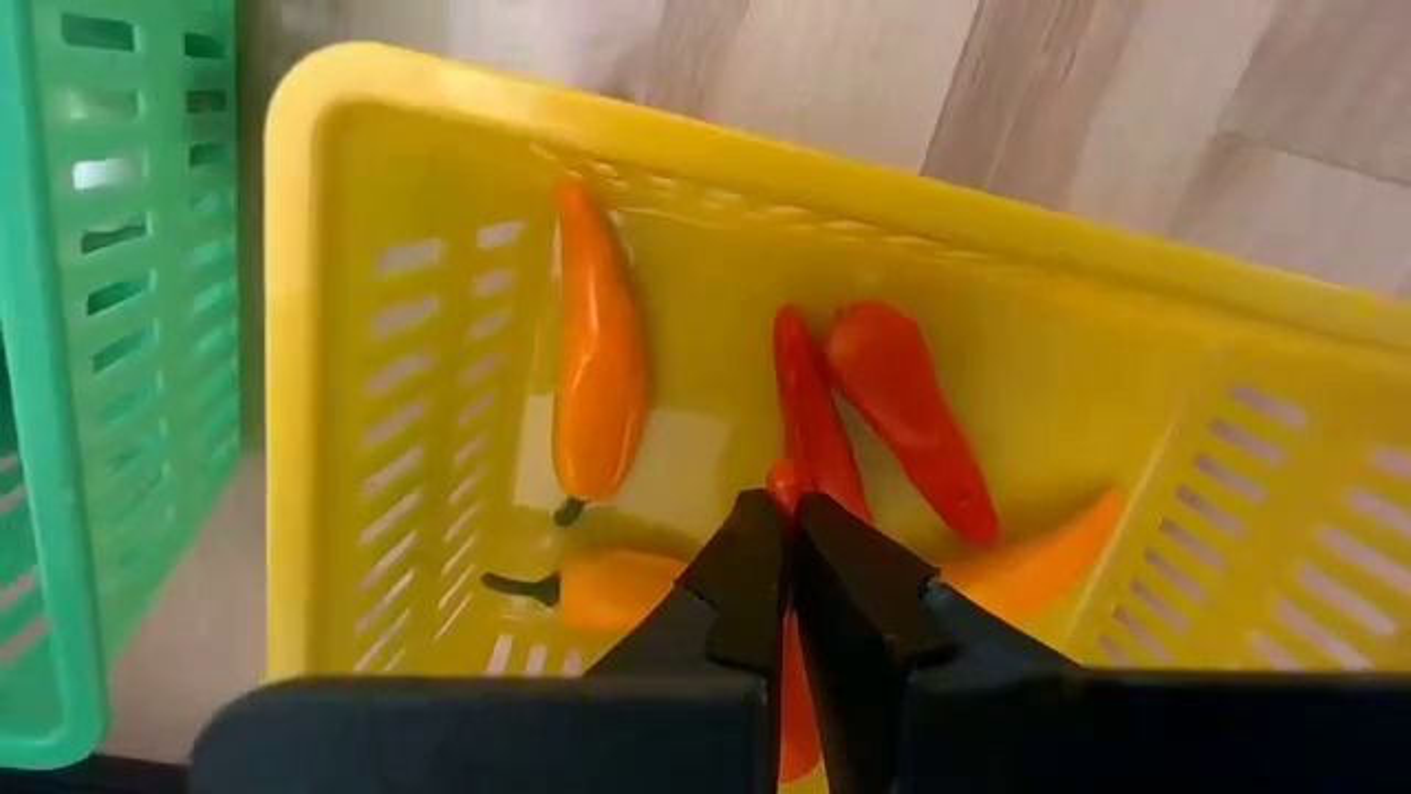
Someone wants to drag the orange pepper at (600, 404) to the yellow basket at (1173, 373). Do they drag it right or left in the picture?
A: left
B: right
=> B
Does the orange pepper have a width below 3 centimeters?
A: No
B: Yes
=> B
